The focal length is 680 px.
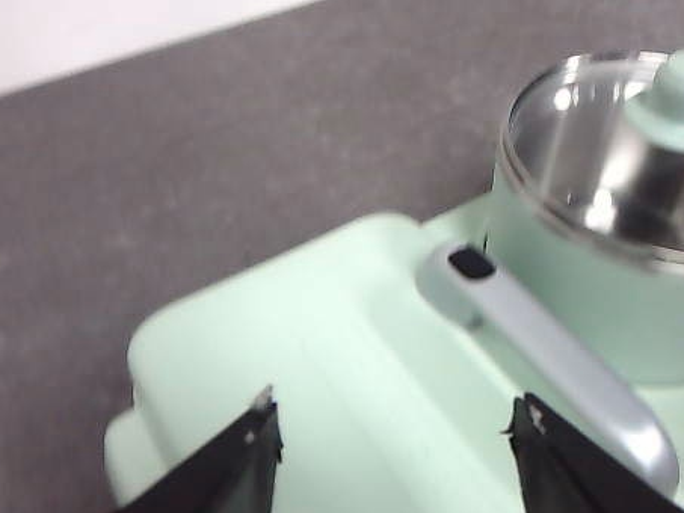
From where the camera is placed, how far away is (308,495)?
0.271 m

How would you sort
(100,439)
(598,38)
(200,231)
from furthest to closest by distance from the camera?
(598,38)
(200,231)
(100,439)

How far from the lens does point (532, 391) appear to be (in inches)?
11.43

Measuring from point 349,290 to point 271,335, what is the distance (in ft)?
0.149

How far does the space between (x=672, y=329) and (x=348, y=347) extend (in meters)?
0.147

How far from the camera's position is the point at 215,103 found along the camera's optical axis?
1.981 ft

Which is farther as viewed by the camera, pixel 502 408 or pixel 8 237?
pixel 8 237

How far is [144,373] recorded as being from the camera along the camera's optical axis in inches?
12.41

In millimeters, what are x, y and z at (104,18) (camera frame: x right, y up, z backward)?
(-209, 211, -630)

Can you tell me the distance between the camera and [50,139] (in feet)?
1.885

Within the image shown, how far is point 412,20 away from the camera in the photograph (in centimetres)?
69.2

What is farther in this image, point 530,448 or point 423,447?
point 423,447

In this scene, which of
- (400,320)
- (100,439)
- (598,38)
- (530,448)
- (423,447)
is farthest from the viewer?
(598,38)

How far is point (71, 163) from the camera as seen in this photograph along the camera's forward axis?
55.4 cm

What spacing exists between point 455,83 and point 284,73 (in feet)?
0.512

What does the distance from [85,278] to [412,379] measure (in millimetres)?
265

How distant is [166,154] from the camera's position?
0.559m

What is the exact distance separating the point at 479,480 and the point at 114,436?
0.156m

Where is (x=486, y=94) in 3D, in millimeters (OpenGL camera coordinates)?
(129, 145, -604)

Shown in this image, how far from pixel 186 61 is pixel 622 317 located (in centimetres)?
48.8

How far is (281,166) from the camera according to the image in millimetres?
544

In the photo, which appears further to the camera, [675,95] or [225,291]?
[225,291]

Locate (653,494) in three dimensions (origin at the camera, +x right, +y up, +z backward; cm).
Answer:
(3.8, -3.0, -8.3)
